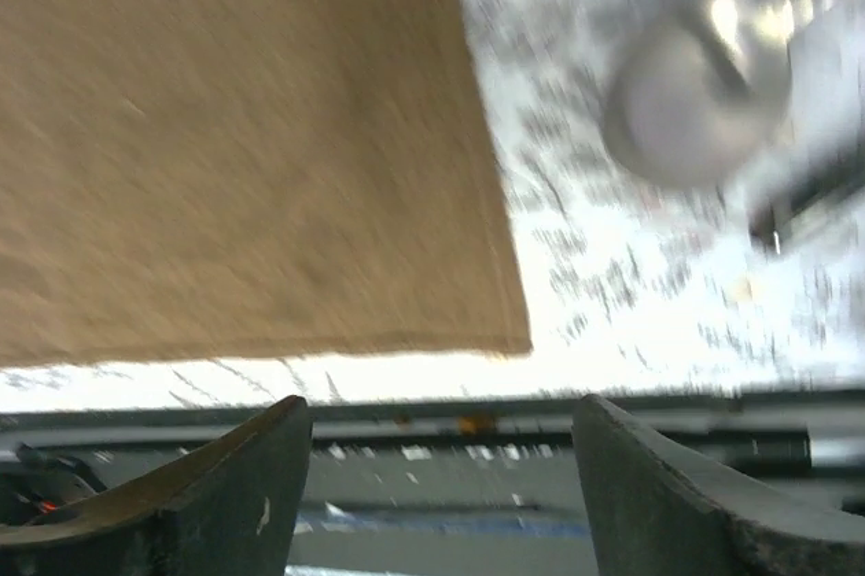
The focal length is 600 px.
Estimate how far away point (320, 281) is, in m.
0.251
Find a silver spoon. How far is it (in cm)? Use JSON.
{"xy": [699, 92], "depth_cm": 15.5}
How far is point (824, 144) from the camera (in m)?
0.167
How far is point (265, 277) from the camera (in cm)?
25.8
